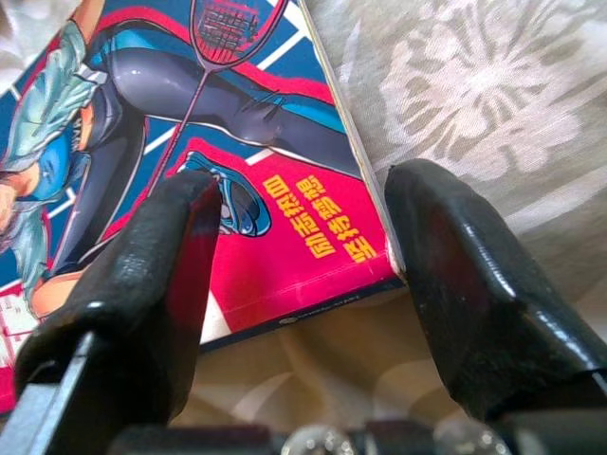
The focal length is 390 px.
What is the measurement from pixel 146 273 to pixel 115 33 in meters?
0.138

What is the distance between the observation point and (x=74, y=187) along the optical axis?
5.96 inches

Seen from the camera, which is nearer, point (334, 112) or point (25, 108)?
point (334, 112)

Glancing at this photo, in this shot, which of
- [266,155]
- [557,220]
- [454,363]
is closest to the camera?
[454,363]

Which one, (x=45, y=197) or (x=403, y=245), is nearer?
(x=403, y=245)

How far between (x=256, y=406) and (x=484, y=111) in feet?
0.360

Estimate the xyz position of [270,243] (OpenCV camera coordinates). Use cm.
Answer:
(-0.8, 0.5, 10.8)

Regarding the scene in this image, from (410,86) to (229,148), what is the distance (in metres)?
0.060

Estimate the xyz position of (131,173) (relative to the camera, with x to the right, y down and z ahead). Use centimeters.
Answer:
(-6.2, -1.9, 14.0)

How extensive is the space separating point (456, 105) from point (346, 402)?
0.091 metres

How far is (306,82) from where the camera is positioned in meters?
0.114

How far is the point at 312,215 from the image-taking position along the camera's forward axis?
10.4 centimetres

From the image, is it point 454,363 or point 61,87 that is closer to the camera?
point 454,363

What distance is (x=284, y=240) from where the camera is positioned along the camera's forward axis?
0.106 m

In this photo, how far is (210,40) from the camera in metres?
0.132

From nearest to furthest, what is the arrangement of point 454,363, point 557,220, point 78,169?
1. point 454,363
2. point 557,220
3. point 78,169

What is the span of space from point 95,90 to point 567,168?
169mm

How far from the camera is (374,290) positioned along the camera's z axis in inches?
3.63

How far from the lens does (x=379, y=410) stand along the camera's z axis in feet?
0.341

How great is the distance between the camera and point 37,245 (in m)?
0.154

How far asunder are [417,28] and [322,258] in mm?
77

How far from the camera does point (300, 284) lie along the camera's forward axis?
0.101 metres

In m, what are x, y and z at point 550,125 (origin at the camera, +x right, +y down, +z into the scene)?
(0.064, -0.026, 0.095)
